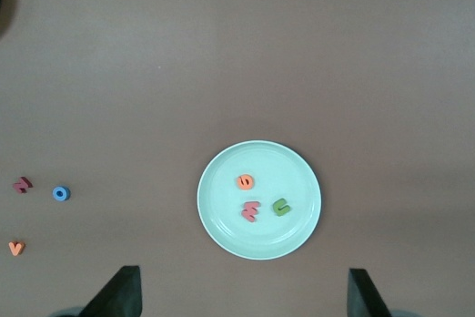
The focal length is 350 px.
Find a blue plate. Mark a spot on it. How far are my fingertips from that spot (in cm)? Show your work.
Where the fingertips would meet: pixel (247, 276), depth ≈ 16.4 cm
Blue plate: pixel (273, 230), depth ≈ 58.9 cm
Ahead = object depth − fingertip depth = 58.9 − 16.4 = 42.5 cm
Right of the fingertips ≈ 1.5 cm
Down from the fingertips ≈ 7.9 cm
Total distance = √(ahead² + right² + down²) = √(42.5² + 1.5² + 7.9²) = 43.3 cm
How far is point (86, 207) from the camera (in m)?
0.608
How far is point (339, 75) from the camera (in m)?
0.544
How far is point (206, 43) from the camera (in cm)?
54.8
